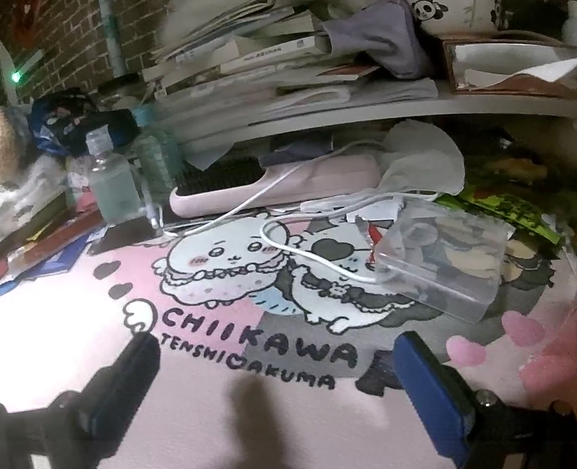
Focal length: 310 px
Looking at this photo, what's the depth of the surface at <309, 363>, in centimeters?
14.2 cm.
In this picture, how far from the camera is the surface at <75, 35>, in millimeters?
626 mm.
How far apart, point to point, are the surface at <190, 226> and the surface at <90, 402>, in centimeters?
21.9 cm.
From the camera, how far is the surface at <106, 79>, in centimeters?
69.7 cm.
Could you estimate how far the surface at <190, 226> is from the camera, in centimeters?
26.9 cm.
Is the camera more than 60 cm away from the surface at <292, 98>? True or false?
False.
